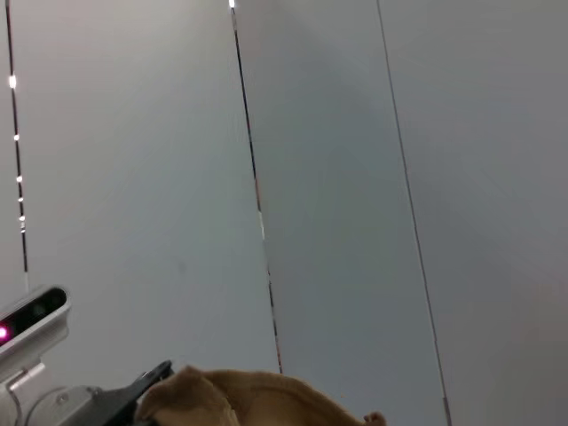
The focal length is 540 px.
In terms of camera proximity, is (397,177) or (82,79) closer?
(397,177)

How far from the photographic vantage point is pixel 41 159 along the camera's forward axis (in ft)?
2.85

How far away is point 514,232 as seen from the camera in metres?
0.56

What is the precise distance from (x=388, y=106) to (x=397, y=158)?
69mm

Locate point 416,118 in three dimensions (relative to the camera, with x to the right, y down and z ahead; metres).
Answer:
(0.153, -0.116, 0.654)

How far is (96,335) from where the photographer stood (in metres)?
0.87

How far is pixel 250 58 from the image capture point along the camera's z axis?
37.89 inches

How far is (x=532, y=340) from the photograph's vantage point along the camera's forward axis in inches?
22.00

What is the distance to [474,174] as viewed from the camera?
59.5 cm

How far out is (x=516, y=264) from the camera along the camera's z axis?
22.24 inches

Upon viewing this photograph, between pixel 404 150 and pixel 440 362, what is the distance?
266 millimetres

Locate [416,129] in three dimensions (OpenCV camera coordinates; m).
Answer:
(0.154, -0.104, 0.656)

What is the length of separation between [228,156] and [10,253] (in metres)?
0.40

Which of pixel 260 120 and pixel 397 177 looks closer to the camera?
pixel 397 177

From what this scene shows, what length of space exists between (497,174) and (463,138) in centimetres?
5.8

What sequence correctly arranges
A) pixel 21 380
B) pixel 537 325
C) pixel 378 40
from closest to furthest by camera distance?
pixel 21 380 → pixel 537 325 → pixel 378 40

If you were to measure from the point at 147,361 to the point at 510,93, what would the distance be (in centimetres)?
68.4

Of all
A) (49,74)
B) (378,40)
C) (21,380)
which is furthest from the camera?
(49,74)

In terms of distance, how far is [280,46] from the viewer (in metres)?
0.88

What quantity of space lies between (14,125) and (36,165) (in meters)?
0.07

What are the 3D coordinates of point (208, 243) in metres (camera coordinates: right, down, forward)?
(-0.149, 0.053, 0.973)

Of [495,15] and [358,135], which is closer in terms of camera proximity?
[495,15]

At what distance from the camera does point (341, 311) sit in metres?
0.83
